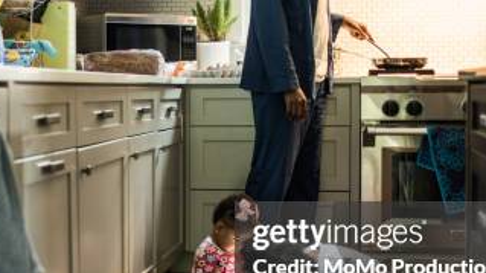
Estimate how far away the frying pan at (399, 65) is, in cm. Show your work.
Opposite edges: (373, 65), (426, 64)
Physical size: about 25.1 cm
Size in pixels = sqrt((426 - 373)^2 + (65 - 64)^2) = 53 px
Focal length: about 940 px
Depth = focal length * physical size / size in pixels = 940 * 25.1 / 53 = 445.2 cm
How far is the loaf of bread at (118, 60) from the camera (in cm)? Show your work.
Opposite edges: (83, 61), (164, 61)
Physical size: about 35.1 cm
Size in pixels = 164 - 83 = 81 px
Depth = focal length * physical size / size in pixels = 940 * 35.1 / 81 = 407.3 cm
